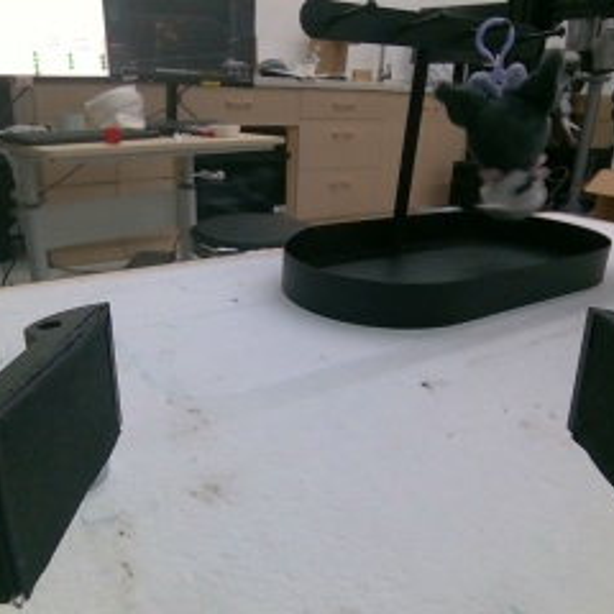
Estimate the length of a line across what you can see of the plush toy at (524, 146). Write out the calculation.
Physical span ≈ 11.1 cm
Opposite edges: (496, 68), (544, 200)
Span in pixels = √((544 - 496)² + (200 - 68)²) = 140 px
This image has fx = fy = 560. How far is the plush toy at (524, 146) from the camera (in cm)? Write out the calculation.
Distance from the camera = focal length · physical span / span in pixels = 560 · 11.1 / 140 = 44.4 cm
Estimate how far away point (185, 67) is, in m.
1.844
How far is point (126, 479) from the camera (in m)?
0.203
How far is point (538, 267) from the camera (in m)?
0.380
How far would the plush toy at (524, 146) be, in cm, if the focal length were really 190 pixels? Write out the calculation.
Distance from the camera = focal length · physical span / span in pixels = 190 · 11.1 / 140 = 15.1 cm
